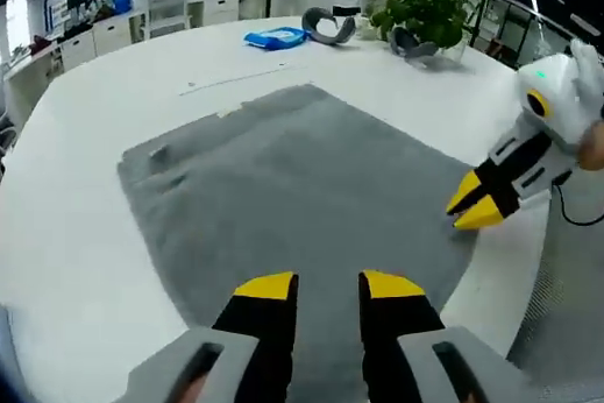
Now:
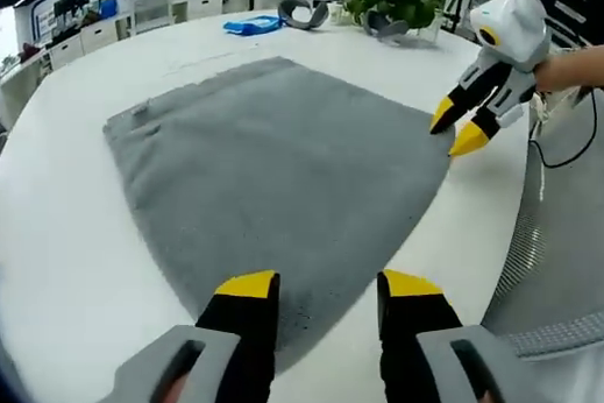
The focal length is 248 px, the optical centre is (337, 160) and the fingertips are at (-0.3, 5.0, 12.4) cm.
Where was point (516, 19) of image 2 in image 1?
[575, 88]
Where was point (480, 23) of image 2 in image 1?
[530, 86]
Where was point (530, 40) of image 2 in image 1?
[585, 116]
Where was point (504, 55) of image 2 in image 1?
[551, 129]
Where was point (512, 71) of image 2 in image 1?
[552, 146]
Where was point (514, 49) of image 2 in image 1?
[566, 125]
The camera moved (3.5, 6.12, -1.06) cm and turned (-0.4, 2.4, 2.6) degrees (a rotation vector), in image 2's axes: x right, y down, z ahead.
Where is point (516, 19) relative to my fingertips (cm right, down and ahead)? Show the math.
Same point in image 1: (575, 88)
Lens distortion: too large to triangulate
Depth by eye ≈ 15.8 cm
Right of the camera ≈ 16.9 cm
Down from the camera ≈ -13.4 cm
Offset = (right, down, depth) − fingertips = (16.9, -13.4, 15.8) − (-0.3, 5.0, 12.4) = (17.2, -18.4, 3.4) cm
Between the fingers? no
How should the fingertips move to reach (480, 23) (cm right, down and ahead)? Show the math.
Same point in image 1: (530, 86)
Lens distortion: too large to triangulate
Depth by eye ≈ 18.9 cm
Right of the camera ≈ 14.3 cm
Down from the camera ≈ -13.7 cm
Offset = (right, down, depth) − fingertips = (14.3, -13.7, 18.9) − (-0.3, 5.0, 12.4) = (14.6, -18.7, 6.5) cm
Between the fingers? no
